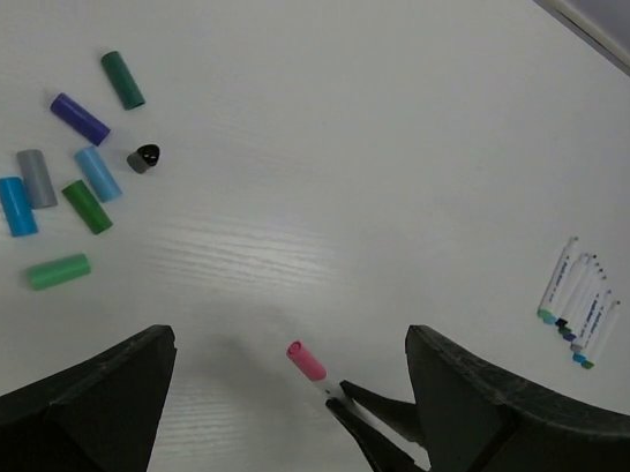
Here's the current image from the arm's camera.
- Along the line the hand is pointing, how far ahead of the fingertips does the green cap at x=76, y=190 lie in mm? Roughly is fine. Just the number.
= 114
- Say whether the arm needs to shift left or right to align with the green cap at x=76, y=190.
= left
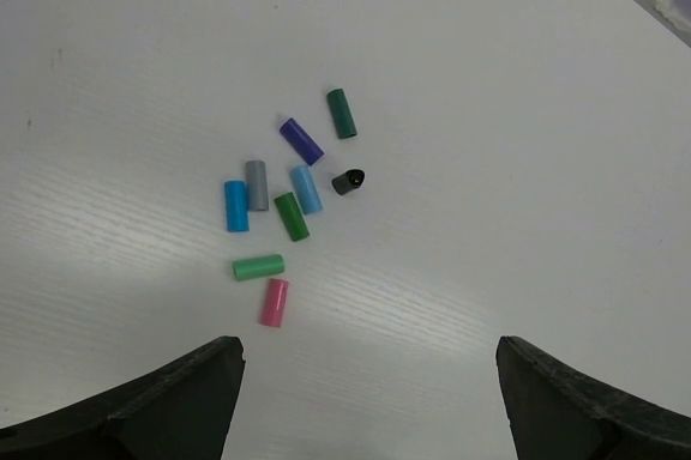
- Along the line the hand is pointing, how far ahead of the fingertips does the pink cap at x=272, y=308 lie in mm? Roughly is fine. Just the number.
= 98
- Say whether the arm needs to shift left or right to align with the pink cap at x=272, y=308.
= left
